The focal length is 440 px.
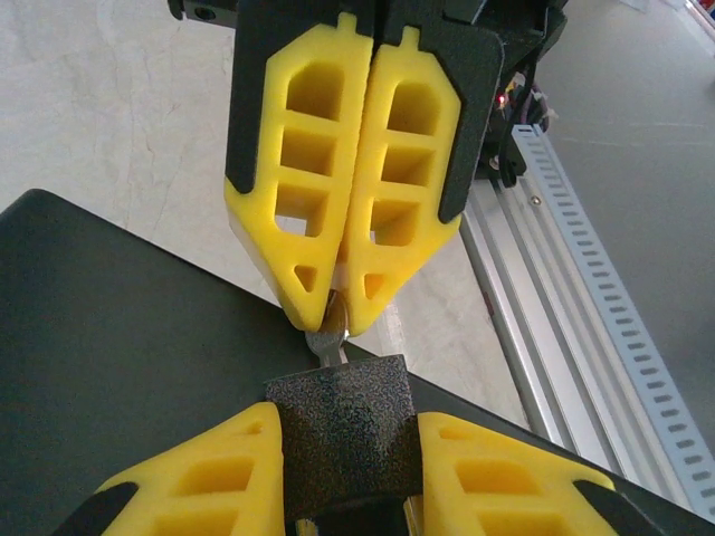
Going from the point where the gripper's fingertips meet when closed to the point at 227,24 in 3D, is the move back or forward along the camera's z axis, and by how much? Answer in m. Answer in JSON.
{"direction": "forward", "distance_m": 0.036}

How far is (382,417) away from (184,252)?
0.846 feet

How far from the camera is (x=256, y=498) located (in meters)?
0.059

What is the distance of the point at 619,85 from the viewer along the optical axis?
542mm

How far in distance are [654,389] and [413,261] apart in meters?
0.347

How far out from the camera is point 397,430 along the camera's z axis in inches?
3.33

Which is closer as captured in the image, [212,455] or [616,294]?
[212,455]

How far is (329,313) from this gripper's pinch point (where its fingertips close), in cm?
2.7

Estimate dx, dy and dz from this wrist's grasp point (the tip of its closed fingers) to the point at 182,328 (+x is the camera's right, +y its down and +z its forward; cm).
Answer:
(-4.3, -2.0, 1.7)

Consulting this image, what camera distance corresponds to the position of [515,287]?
1.181 ft

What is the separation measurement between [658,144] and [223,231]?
496 millimetres

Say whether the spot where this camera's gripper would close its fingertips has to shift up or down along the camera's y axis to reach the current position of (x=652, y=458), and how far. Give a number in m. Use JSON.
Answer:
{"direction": "down", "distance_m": 0.101}

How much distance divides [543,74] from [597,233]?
227mm

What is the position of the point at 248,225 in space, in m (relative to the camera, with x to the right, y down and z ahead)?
(-0.021, -0.009, 0.088)

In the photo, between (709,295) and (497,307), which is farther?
(709,295)

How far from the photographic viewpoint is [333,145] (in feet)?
0.290

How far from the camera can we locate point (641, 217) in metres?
0.437

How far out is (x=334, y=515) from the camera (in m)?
0.083

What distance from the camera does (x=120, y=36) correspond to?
15.56 inches

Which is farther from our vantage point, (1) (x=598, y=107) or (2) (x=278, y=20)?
(1) (x=598, y=107)

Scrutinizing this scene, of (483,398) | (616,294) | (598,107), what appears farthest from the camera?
(598,107)

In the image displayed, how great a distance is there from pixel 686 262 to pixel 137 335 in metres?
0.491

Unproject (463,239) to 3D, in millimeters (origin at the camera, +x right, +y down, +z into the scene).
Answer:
(97, -26, 379)

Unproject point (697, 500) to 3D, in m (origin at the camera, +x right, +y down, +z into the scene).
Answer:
(0.243, 0.163, 0.306)

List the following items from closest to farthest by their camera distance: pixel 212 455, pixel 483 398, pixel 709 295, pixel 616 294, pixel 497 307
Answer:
1. pixel 212 455
2. pixel 483 398
3. pixel 497 307
4. pixel 616 294
5. pixel 709 295

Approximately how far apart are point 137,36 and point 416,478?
1.506 feet

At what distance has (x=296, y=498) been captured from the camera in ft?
0.264
